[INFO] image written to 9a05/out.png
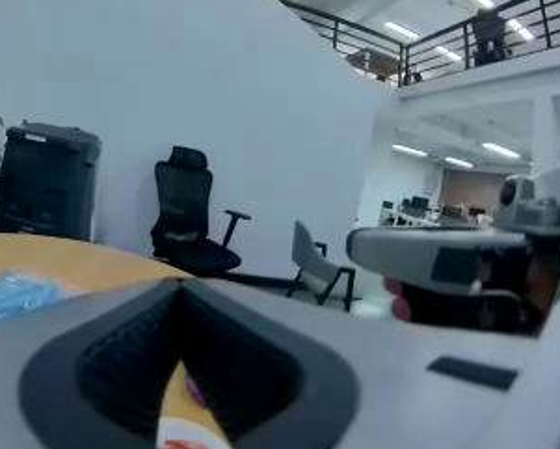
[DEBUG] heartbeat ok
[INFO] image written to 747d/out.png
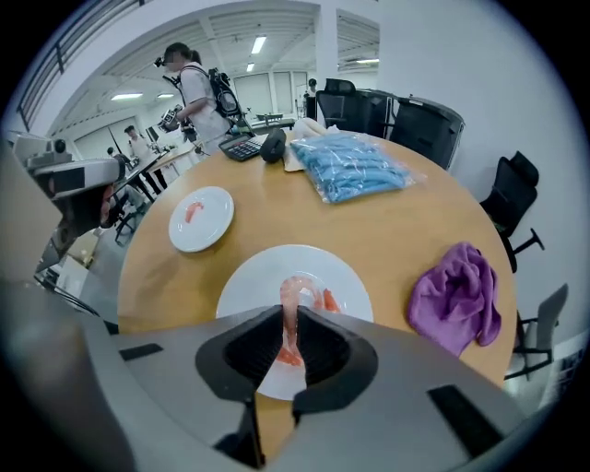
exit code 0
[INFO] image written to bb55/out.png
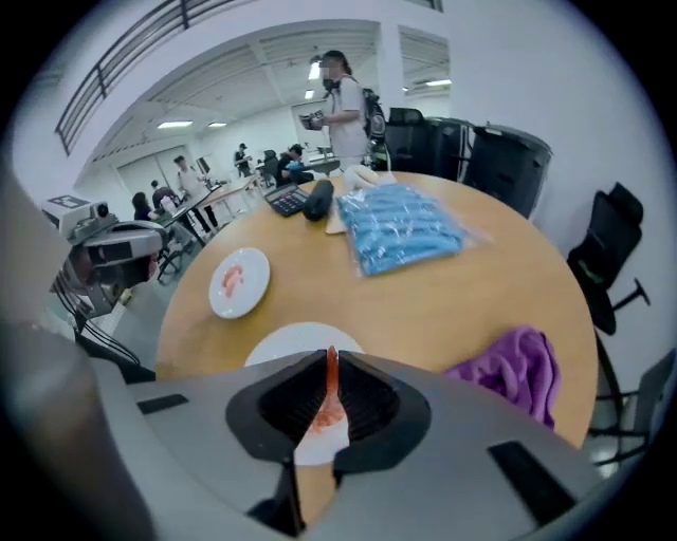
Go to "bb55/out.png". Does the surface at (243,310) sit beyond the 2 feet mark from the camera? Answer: no
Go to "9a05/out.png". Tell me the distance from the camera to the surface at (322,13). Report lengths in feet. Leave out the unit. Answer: 11.8
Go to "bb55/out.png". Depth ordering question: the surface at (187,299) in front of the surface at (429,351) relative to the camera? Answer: no
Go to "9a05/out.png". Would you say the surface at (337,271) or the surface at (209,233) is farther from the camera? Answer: surface at (209,233)
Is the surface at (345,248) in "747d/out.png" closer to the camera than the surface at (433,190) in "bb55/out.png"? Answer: yes
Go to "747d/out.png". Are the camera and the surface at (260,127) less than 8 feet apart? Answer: yes
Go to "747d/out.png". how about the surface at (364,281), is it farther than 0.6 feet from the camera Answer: no
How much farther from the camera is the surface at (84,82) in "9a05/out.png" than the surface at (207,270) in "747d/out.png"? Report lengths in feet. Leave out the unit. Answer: 4.7
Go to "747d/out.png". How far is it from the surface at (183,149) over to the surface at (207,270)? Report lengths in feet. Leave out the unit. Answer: 9.8
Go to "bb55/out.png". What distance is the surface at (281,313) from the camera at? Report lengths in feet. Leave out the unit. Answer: 0.7
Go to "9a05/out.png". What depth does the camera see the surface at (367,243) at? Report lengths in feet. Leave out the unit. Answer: 0.7
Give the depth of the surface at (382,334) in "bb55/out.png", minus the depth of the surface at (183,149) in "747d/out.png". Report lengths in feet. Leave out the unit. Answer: -5.6
